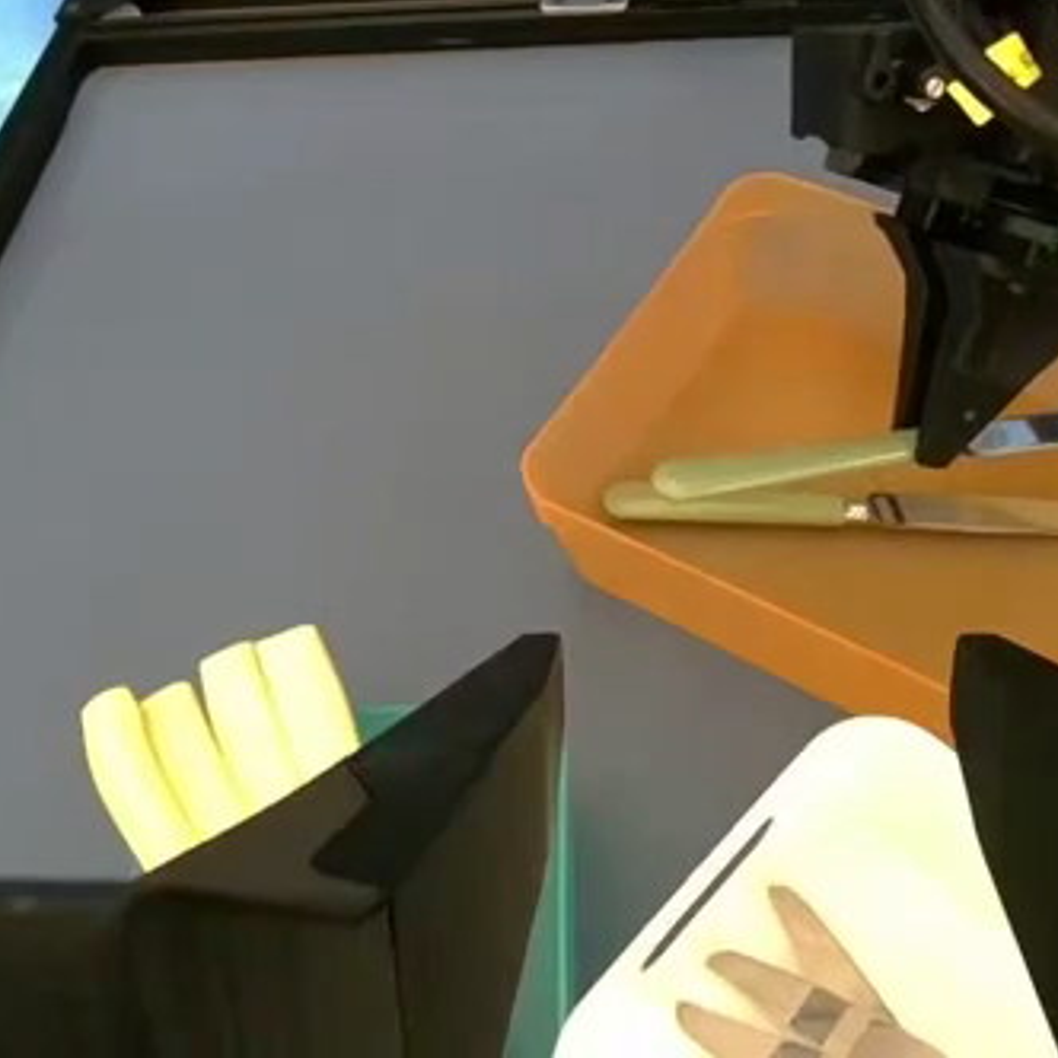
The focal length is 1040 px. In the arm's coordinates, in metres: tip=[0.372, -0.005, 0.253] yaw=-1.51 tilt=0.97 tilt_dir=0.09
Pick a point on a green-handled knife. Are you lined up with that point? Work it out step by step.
Green-handled knife: at (782, 476)
Spot straight below the gripper: (739, 1039)
Error right in the picture ≈ 0.026 m
Error up in the picture ≈ 0.199 m
Picture right, in the arm's axes = (cos(yaw), sin(yaw)) = (cos(-1.51), sin(-1.51)) = (0.061, -0.998)
Picture up, in the arm's axes = (-sin(yaw), cos(yaw)) = (0.998, 0.061)
Move = error right × picture right + error up × picture up = 0.026 × (0.061, -0.998) + 0.199 × (0.998, 0.061) = (0.200, -0.014) m
Target = tip + move = (0.372, -0.005) + (0.200, -0.014) = (0.572, -0.019) m
Distance to move = √(0.200² + (-0.014)²) = 0.200 m
Lined up (within 0.02 m)? 0.200 ≥ 0.02, so no
